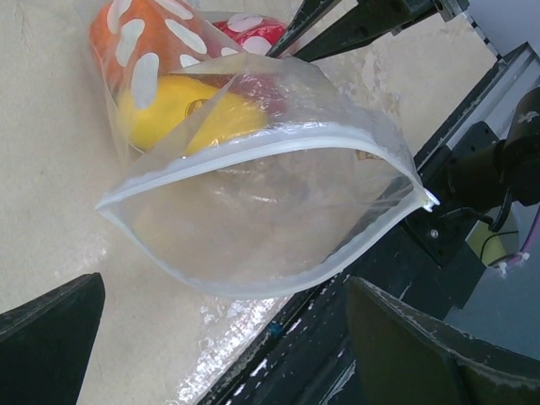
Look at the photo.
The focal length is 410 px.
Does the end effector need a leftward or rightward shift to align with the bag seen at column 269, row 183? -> Right.
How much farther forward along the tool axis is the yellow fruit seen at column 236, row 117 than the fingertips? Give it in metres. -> ~0.073 metres.
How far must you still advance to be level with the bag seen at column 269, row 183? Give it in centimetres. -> ~18.9 centimetres.
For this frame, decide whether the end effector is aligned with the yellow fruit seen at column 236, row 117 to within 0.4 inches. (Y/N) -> N.
